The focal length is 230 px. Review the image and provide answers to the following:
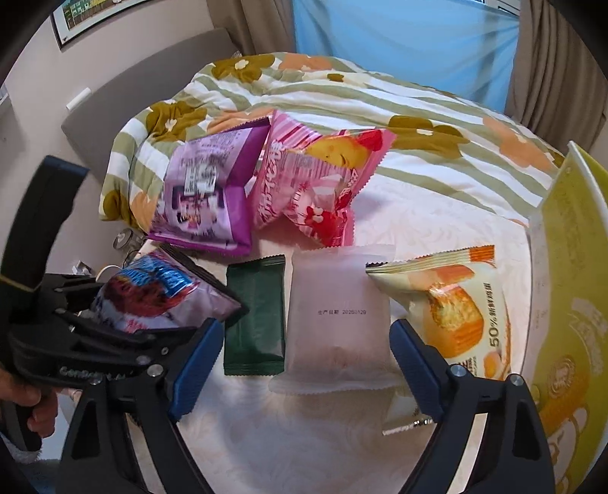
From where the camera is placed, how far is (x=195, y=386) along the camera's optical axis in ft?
0.236

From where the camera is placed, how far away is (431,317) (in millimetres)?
107

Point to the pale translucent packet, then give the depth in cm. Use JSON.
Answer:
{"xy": [338, 319], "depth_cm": 13.3}

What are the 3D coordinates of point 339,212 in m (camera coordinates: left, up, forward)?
(-0.025, 0.033, 0.162)

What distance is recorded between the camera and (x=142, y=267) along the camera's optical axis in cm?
12.2

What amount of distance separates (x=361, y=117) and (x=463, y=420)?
2.490 ft

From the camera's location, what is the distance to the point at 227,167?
0.507ft

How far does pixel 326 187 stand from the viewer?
0.509 ft

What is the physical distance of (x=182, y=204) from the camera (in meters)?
0.166

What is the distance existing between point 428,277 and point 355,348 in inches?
2.26

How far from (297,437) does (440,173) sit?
22.47 inches

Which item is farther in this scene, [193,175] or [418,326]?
[193,175]

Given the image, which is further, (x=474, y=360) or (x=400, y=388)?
(x=400, y=388)

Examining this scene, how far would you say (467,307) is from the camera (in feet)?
0.327

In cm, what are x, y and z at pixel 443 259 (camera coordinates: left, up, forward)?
(-8.6, 0.0, 12.5)

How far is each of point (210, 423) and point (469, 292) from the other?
7.60 inches

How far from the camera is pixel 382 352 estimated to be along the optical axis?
0.122 metres

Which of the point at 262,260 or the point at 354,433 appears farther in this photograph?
the point at 262,260
